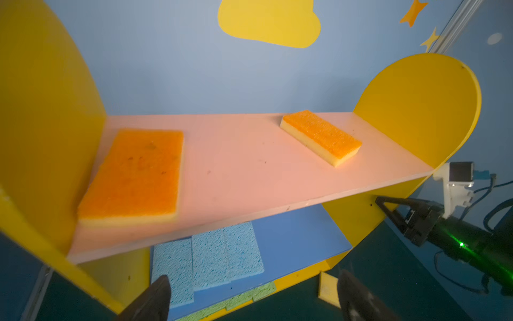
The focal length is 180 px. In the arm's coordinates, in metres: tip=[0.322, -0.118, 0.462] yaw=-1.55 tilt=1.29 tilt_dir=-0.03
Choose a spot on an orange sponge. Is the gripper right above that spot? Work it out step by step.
Orange sponge: at (130, 195)
Going straight down, the gripper lands at: (239, 307)
Gap right in the image ~ -0.094 m
Gap up in the image ~ 0.063 m
Image right, in the arm's axes = (cos(yaw), sin(yaw)) = (cos(-1.55), sin(-1.55)) = (0.021, -1.000)
Image up, in the arm's axes = (-sin(yaw), cos(yaw)) = (1.000, 0.021)
Move = gap right * image right + gap up * image up = -0.094 * (0.021, -1.000) + 0.063 * (1.000, 0.021) = (0.061, 0.095) m
New position = tip + move = (0.322, -0.118) + (0.061, 0.095) = (0.383, -0.023) m
Length of the move = sqrt(0.061**2 + 0.095**2) = 0.113 m
Lined up (within 0.02 m)? 0.113 >= 0.02, so no
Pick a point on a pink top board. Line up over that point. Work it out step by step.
Pink top board: at (252, 174)
Going straight down, the gripper lands at: (239, 307)
Gap right in the image ~ 0.009 m
Gap up in the image ~ 0.126 m
Image right, in the arm's axes = (cos(yaw), sin(yaw)) = (cos(-1.55), sin(-1.55)) = (0.021, -1.000)
Image up, in the arm's axes = (-sin(yaw), cos(yaw)) = (1.000, 0.021)
Move = gap right * image right + gap up * image up = 0.009 * (0.021, -1.000) + 0.126 * (1.000, 0.021) = (0.126, -0.006) m
New position = tip + move = (0.322, -0.118) + (0.126, -0.006) = (0.448, -0.124) m
Length of the move = sqrt(0.126**2 + (-0.006)**2) = 0.126 m
Lined up before the move (within 0.02 m)? 0.126 >= 0.02, so no
